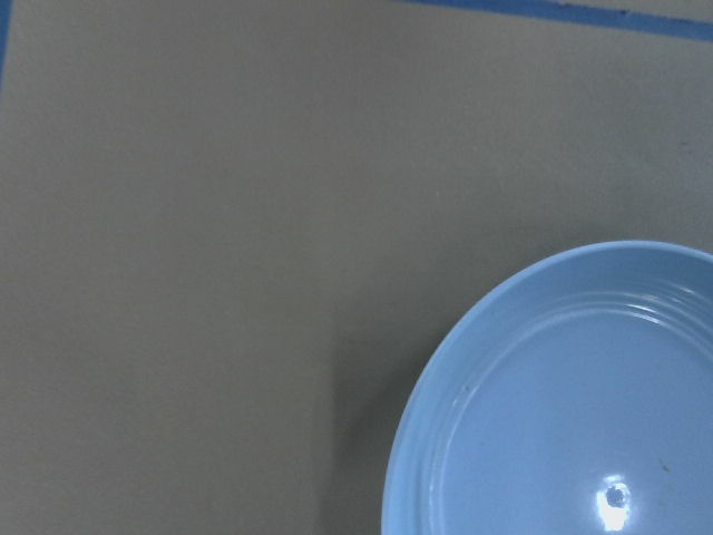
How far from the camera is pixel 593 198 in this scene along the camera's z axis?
0.763 ft

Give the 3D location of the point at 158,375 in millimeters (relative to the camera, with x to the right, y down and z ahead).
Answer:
(-76, 40, 198)

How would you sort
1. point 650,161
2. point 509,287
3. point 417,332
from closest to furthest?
point 509,287
point 417,332
point 650,161

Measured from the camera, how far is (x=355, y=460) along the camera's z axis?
20.5cm

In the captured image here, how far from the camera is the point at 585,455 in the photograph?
0.210m

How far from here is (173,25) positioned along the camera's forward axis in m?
0.214

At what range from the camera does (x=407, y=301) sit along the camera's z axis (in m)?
0.215

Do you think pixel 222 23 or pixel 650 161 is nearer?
pixel 222 23

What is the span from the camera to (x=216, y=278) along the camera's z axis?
206 millimetres

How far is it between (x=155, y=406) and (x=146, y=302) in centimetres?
4.0

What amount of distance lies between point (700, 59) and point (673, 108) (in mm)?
31

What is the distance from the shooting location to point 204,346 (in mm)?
202

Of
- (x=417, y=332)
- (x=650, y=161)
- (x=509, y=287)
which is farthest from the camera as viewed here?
(x=650, y=161)

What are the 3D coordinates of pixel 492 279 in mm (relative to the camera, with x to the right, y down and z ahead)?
(58, 4, 222)

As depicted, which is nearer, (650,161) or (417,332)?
(417,332)

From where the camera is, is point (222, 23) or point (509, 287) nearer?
point (509, 287)

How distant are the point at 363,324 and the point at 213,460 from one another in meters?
0.078

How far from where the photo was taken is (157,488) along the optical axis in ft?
0.636

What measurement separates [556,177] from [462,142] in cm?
4.5

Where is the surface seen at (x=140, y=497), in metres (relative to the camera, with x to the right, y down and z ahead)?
(-0.080, 0.085, 0.193)

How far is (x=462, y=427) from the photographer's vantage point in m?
0.203

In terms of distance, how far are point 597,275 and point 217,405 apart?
158 mm

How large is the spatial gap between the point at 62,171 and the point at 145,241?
4.2cm
